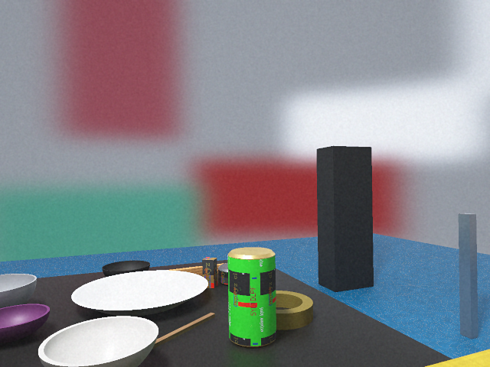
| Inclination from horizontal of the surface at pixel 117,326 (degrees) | 62 degrees |
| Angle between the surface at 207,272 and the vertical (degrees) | 0 degrees |
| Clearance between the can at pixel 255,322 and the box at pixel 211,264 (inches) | 8.2 inches |
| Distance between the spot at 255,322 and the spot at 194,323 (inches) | 4.7 inches |
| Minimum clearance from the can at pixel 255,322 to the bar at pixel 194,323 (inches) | 2.4 inches |
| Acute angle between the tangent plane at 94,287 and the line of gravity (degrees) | 59 degrees |
